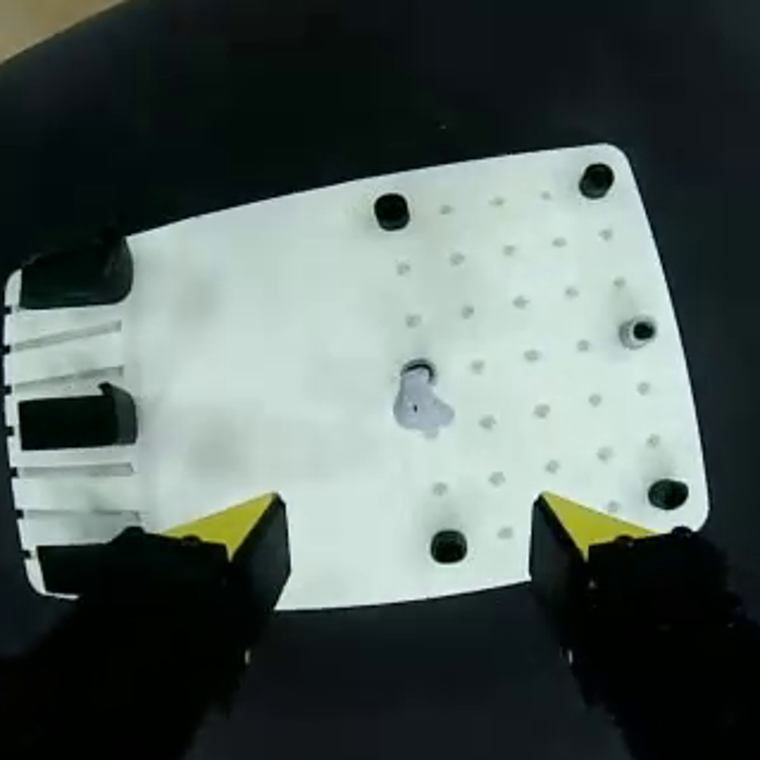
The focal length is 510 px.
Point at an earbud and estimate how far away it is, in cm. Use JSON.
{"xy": [420, 396], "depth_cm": 14.3}
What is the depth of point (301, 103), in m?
0.209
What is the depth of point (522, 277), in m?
0.182
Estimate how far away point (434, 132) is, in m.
0.202
